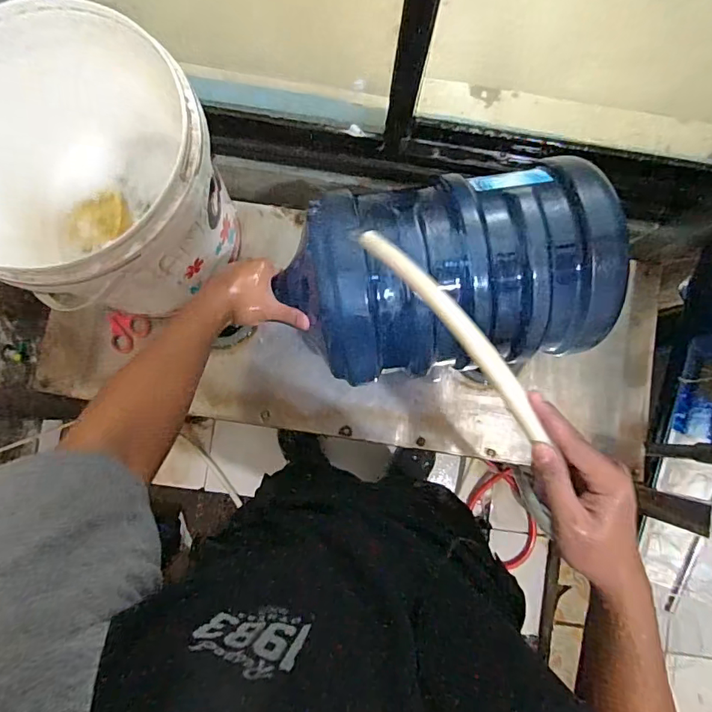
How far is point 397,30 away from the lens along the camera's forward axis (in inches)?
20.34

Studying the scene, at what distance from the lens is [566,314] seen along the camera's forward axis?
22.50 inches

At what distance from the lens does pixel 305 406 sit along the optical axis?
2.495ft

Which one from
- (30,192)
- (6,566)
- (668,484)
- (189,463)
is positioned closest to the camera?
(6,566)

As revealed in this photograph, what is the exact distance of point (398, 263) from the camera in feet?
1.477

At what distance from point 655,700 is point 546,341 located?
0.370 meters

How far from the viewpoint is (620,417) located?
2.503 ft

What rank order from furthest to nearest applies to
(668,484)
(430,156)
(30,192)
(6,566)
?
(668,484)
(430,156)
(30,192)
(6,566)

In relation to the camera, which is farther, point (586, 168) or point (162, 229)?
point (586, 168)

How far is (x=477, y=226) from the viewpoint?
538 mm

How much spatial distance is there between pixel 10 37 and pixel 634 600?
827mm

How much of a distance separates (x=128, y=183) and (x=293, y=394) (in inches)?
16.55

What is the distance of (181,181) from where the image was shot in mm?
502

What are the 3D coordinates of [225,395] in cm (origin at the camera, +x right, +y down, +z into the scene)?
(-20.6, 6.2, 75.6)

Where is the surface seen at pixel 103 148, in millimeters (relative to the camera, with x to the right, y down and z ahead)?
(-367, -300, 692)

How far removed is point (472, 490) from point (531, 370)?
0.736 metres

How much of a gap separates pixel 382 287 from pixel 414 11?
288mm

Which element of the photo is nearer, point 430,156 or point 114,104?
point 114,104

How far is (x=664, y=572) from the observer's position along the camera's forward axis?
33.56 inches

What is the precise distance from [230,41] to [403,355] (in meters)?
0.463

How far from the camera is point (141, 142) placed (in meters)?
0.722

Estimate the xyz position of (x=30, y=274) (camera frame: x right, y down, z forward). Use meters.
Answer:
(-0.326, -0.082, 0.478)

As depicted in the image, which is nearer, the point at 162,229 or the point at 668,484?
the point at 162,229
